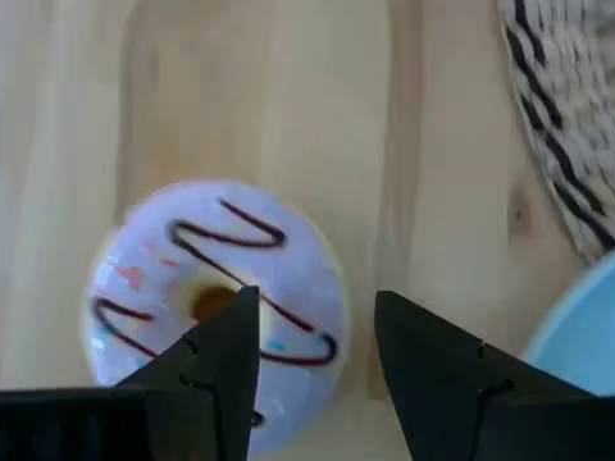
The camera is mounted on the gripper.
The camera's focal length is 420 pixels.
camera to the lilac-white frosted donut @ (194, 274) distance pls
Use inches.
~5 inches

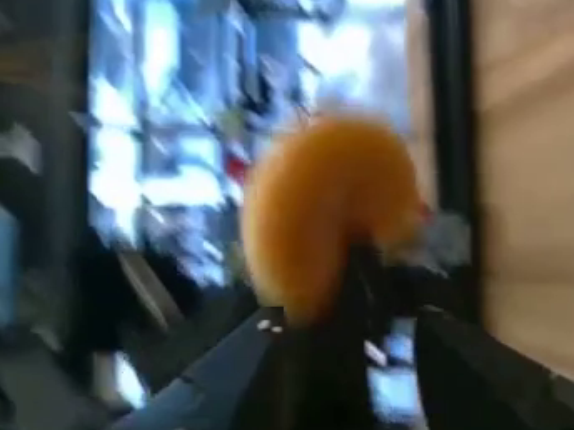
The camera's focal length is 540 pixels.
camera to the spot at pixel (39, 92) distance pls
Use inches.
~148 inches

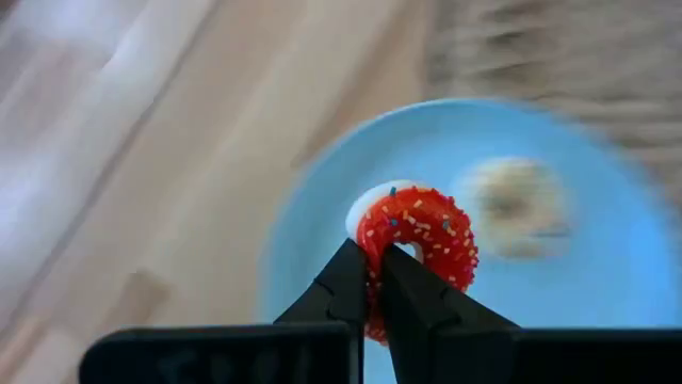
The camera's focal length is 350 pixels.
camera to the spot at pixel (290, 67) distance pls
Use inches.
~8 inches

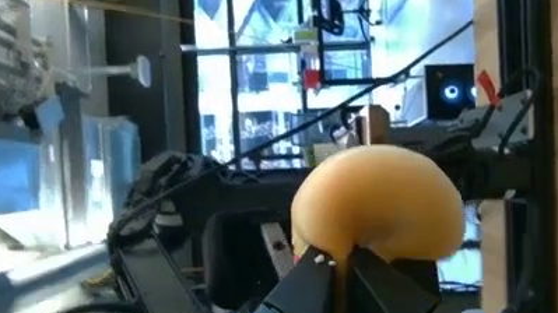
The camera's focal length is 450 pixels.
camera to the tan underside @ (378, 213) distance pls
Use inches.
~4 inches

